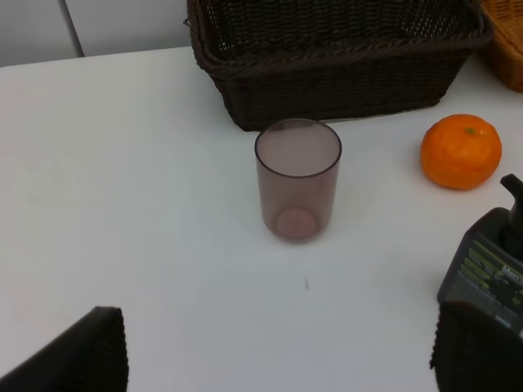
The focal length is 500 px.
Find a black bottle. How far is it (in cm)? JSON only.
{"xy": [484, 277], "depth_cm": 34.7}
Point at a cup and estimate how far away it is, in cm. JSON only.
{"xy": [298, 151], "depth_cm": 42.8}
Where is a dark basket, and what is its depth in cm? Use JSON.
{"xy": [282, 59], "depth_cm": 46.7}
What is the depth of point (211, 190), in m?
0.502
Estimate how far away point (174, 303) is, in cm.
42.2
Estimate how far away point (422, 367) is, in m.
0.379
